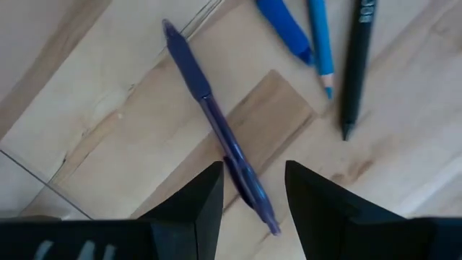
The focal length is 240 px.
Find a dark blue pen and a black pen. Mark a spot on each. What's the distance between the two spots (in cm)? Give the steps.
Dark blue pen: at (213, 118), depth ≈ 13.9 cm
Black pen: at (358, 65), depth ≈ 13.1 cm
Difference in the image plane ≈ 8.7 cm
Depth difference = 13.9 - 13.1 = 0.8 cm
Straight-line distance = sqrt(difference in the image plane^2 + depth difference^2) = sqrt(8.7^2 + 0.8^2) = 8.7 cm
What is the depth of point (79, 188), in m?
0.149
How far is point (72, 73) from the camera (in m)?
0.134
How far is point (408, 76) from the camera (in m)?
0.138
